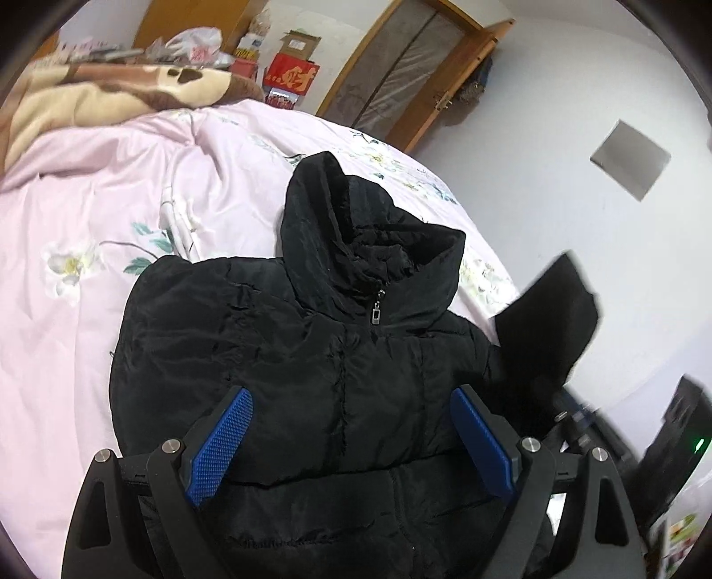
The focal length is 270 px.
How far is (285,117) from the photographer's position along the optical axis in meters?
0.694

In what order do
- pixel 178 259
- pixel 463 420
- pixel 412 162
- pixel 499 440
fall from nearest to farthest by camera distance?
pixel 499 440 → pixel 463 420 → pixel 178 259 → pixel 412 162

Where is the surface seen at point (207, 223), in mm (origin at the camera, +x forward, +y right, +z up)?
(316, -196, 118)

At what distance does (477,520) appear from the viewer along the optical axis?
0.212m

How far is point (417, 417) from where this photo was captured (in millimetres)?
257

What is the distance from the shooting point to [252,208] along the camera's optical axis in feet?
1.254

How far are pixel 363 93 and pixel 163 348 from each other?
296.3 cm

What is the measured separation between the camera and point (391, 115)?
2360mm

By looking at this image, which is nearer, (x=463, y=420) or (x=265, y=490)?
(x=463, y=420)

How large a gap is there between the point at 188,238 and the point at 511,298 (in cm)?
63.3

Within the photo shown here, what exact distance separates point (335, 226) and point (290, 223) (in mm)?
57

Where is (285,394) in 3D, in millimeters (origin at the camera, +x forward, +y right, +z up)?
(201, -53, -64)

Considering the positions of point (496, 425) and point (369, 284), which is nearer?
point (496, 425)

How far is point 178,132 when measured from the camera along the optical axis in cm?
40.8

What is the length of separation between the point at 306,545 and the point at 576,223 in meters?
1.531

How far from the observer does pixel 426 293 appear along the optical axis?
36.5 cm

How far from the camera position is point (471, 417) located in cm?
9.0

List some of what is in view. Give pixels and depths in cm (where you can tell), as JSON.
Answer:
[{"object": "black hooded puffer jacket", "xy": [276, 338], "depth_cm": 21.8}, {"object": "pink flowered bedsheet", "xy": [102, 213]}]
